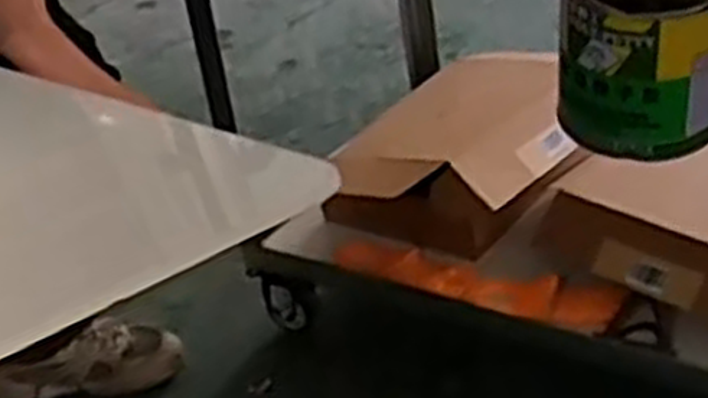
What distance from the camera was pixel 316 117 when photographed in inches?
80.20

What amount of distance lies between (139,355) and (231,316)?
0.124 metres

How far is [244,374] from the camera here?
1454 millimetres

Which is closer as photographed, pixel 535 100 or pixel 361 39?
pixel 535 100

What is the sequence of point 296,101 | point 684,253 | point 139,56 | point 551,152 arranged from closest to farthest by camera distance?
point 684,253 < point 551,152 < point 296,101 < point 139,56

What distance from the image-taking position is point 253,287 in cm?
149.9

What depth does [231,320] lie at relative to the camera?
4.945ft

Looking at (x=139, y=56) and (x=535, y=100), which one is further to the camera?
(x=139, y=56)

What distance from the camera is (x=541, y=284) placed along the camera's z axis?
1.288 meters

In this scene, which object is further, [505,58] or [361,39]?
[361,39]

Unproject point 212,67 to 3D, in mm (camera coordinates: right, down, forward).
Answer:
(-168, -160, 1337)

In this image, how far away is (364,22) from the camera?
7.549 ft

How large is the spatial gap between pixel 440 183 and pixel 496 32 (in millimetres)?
1040

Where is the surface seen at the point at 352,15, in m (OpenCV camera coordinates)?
(-0.003, -0.399, 2.359)

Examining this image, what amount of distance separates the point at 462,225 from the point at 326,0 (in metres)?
1.215

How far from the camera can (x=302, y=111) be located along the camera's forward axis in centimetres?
205.2

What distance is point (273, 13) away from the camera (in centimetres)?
247.5

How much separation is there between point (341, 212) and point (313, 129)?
1.781 feet

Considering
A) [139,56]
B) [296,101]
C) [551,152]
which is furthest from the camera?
[139,56]

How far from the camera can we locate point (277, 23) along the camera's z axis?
2421 millimetres

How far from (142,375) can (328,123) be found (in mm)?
700

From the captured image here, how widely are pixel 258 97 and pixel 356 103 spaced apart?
20.1 cm

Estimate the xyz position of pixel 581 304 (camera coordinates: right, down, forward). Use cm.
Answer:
(26.8, 12.6, 126.8)
